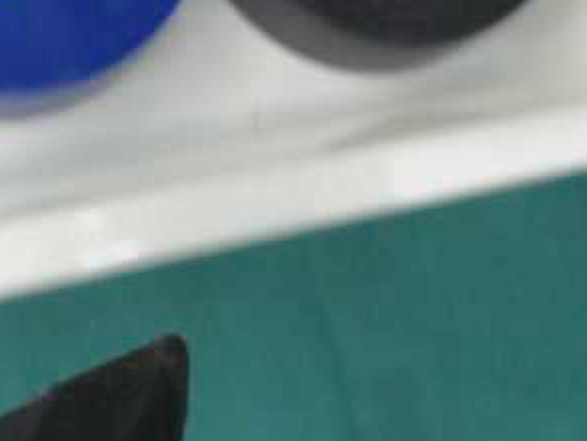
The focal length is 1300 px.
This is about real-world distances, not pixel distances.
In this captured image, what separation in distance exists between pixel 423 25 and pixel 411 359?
6.2 centimetres

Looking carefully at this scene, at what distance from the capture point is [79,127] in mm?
233

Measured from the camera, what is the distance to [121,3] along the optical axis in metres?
0.22

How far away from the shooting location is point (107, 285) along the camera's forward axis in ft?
0.77

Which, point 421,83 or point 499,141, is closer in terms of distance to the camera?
point 499,141

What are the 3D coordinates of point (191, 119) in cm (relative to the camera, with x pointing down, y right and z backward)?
(-1.9, -1.9, -24.0)

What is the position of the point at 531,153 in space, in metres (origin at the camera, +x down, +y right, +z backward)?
(-0.011, 0.039, -0.216)

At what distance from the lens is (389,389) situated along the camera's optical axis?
24.7cm

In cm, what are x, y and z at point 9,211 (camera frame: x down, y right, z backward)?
(-0.2, -5.0, -22.5)

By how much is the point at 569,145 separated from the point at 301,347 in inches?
2.42

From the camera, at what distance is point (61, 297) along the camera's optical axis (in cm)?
23.0

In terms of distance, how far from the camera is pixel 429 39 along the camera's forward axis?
0.789ft

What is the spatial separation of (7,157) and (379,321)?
0.08 metres

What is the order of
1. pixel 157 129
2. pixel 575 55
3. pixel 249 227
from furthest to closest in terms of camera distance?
pixel 575 55 → pixel 157 129 → pixel 249 227

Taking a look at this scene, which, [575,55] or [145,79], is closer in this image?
[145,79]

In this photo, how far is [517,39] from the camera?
0.870 ft

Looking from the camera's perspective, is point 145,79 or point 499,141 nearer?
point 499,141

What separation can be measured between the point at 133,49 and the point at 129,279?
0.138 feet

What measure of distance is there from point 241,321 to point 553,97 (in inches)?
3.09

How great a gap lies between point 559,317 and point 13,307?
10.7 centimetres

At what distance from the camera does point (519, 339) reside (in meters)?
0.26

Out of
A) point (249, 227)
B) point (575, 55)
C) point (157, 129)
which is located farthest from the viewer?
point (575, 55)

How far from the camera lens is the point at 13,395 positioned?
0.736 feet
